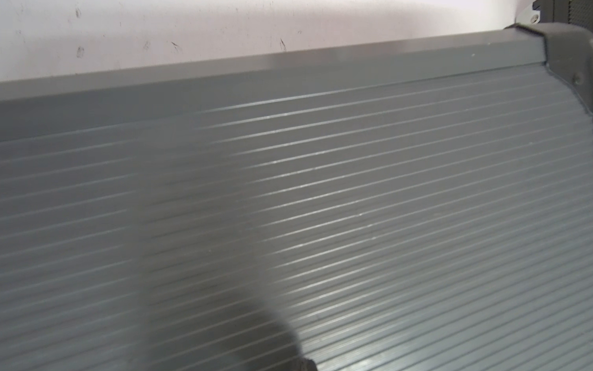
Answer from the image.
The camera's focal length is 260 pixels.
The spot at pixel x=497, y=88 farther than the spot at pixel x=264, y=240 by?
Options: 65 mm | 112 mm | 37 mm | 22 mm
37 mm
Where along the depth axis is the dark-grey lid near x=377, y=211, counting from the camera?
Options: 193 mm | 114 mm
114 mm
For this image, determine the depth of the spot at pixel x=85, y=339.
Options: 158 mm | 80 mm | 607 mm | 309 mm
80 mm
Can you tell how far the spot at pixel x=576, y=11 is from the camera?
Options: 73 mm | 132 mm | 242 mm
242 mm
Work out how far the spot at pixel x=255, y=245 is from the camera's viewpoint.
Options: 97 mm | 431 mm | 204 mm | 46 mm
97 mm
